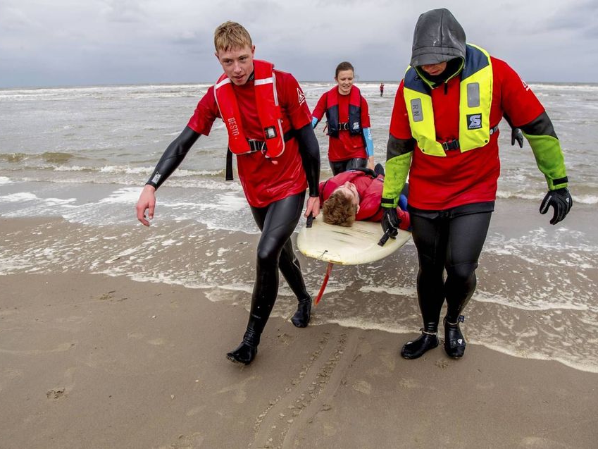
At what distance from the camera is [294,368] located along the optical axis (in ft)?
9.87

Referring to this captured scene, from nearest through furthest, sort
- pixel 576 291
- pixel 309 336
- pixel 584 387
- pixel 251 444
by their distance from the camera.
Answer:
pixel 251 444, pixel 584 387, pixel 309 336, pixel 576 291

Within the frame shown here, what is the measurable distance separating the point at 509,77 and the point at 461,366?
1839mm

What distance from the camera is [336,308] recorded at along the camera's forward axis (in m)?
3.82

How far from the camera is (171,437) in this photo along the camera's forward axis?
2.42 metres

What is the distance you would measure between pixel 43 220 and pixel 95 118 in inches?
674

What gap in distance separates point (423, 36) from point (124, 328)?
2.98 meters

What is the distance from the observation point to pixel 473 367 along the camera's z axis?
9.81 feet

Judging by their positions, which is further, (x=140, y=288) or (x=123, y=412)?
(x=140, y=288)

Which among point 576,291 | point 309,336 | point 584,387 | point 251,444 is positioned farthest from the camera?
point 576,291

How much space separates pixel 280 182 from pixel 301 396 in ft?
4.58

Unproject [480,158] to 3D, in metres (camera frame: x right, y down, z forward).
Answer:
(1.08, -0.40, 2.68)

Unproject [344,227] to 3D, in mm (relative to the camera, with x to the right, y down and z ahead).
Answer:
(439, 27, 4282)

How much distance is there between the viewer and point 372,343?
329 centimetres

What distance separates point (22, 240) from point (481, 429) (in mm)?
5458

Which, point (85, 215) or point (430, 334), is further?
point (85, 215)

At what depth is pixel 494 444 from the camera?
2371 mm

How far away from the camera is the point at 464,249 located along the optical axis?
2.76 meters

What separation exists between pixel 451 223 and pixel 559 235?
3.45 meters

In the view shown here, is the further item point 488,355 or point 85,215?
point 85,215

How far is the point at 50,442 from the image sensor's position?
239 centimetres

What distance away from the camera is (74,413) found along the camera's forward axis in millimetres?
2582

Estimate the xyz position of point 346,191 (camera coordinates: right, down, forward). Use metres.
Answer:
(0.46, -0.32, 4.31)
